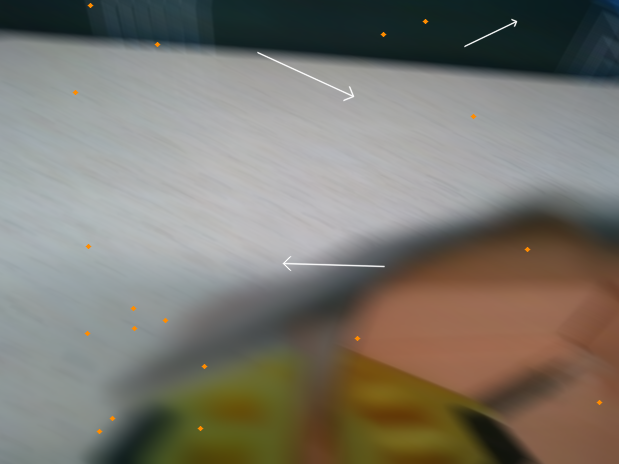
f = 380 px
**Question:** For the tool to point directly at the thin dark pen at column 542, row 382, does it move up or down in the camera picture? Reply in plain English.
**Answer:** In the picture, down.

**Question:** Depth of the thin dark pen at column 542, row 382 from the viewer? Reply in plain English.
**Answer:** Somewhere near 17.2 centimetres.

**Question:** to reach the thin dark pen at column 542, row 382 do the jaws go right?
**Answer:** yes

